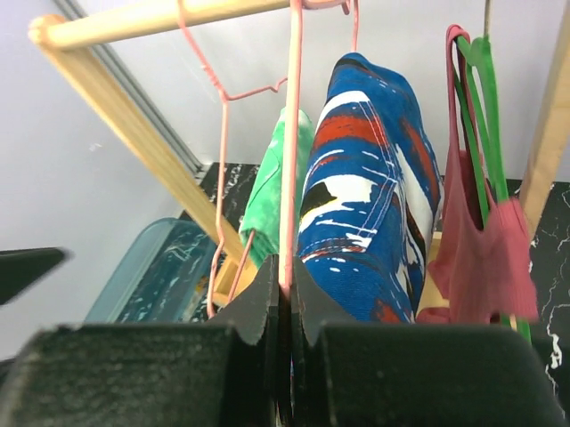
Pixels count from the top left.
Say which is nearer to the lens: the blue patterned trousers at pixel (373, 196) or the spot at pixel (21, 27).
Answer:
the blue patterned trousers at pixel (373, 196)
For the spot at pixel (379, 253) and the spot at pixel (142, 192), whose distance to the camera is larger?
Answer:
the spot at pixel (142, 192)
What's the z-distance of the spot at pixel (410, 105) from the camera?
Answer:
approx. 279 millimeters
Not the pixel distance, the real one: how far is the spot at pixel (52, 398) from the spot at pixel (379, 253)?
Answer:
approx. 184 millimeters
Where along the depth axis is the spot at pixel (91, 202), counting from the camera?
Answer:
approx. 875 millimeters
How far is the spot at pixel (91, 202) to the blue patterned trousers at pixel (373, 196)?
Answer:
approx. 860 millimeters
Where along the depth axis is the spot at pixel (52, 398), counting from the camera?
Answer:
approx. 29 millimeters
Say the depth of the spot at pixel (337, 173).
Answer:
approx. 225 millimeters
